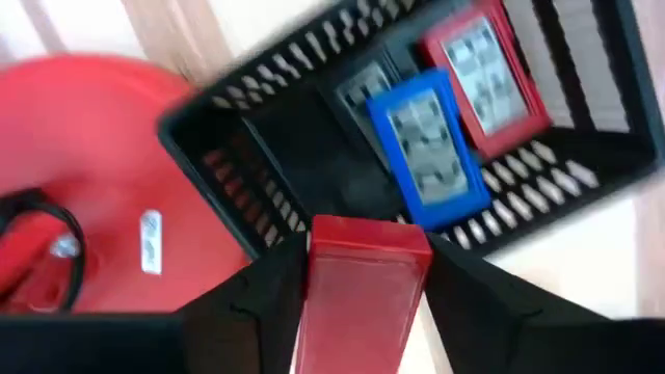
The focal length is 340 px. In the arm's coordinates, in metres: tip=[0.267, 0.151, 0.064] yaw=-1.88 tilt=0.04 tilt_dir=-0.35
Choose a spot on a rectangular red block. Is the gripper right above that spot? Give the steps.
Rectangular red block: at (366, 291)
Where the gripper would land: (364, 245)
Gap right in the image ~ -0.001 m
Gap up in the image ~ -0.003 m
Image right, in the arm's axes = (cos(yaw), sin(yaw)) = (cos(-1.88), sin(-1.88)) = (-0.304, -0.953)
Image up, in the arm's axes = (-sin(yaw), cos(yaw)) = (0.953, -0.304)
Move = gap right * image right + gap up * image up = -0.001 * (-0.304, -0.953) + (-0.003) * (0.953, -0.304) = (-0.003, 0.002) m
Target = tip + move = (0.267, 0.151) + (-0.003, 0.002) = (0.264, 0.153) m
Distance to move = sqrt((-0.003)**2 + 0.002**2) = 0.004 m
Lined up (within 0.02 m)? 0.004 < 0.02, so yes
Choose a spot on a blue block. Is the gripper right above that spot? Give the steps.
Blue block: at (426, 145)
Where the gripper would land: (364, 245)
Gap right in the image ~ 0.030 m
Gap up in the image ~ 0.024 m
Image right, in the arm's axes = (cos(yaw), sin(yaw)) = (cos(-1.88), sin(-1.88)) = (-0.304, -0.953)
Image up, in the arm's axes = (-sin(yaw), cos(yaw)) = (0.953, -0.304)
Move = gap right * image right + gap up * image up = 0.030 * (-0.304, -0.953) + 0.024 * (0.953, -0.304) = (0.014, -0.036) m
Target = tip + move = (0.267, 0.151) + (0.014, -0.036) = (0.281, 0.115) m
Distance to move = sqrt(0.014**2 + (-0.036)**2) = 0.039 m
Lined up (within 0.02 m)? 0.039 >= 0.02, so no
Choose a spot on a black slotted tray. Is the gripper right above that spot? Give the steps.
Black slotted tray: at (249, 135)
Where the gripper would land: (364, 245)
Gap right in the image ~ -0.051 m
Gap up in the image ~ 0.025 m
Image right, in the arm's axes = (cos(yaw), sin(yaw)) = (cos(-1.88), sin(-1.88)) = (-0.304, -0.953)
Image up, in the arm's axes = (-sin(yaw), cos(yaw)) = (0.953, -0.304)
Move = gap right * image right + gap up * image up = -0.051 * (-0.304, -0.953) + 0.025 * (0.953, -0.304) = (0.039, 0.041) m
Target = tip + move = (0.267, 0.151) + (0.039, 0.041) = (0.306, 0.192) m
Distance to move = sqrt(0.039**2 + 0.041**2) = 0.057 m
Lined up (within 0.02 m)? 0.057 >= 0.02, so no
